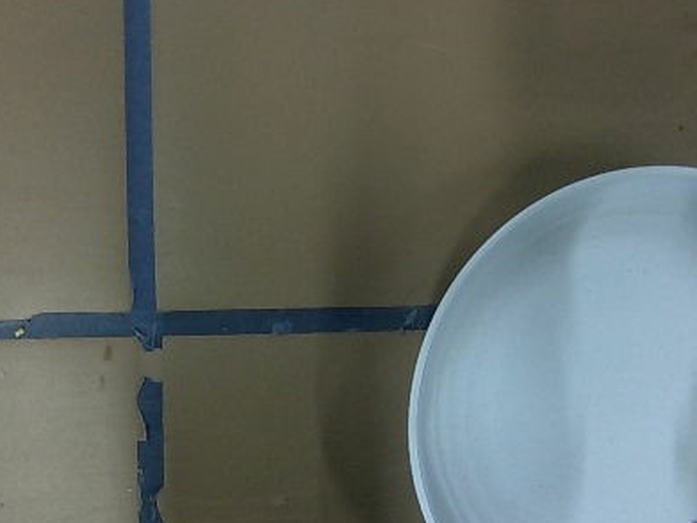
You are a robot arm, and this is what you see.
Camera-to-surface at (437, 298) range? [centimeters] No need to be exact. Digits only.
34
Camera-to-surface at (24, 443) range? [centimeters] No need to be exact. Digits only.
33
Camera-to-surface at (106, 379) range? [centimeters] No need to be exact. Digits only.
33
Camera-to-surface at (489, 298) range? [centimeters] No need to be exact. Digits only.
33
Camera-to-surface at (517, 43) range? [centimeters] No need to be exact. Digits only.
33
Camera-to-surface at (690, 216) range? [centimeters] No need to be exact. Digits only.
34
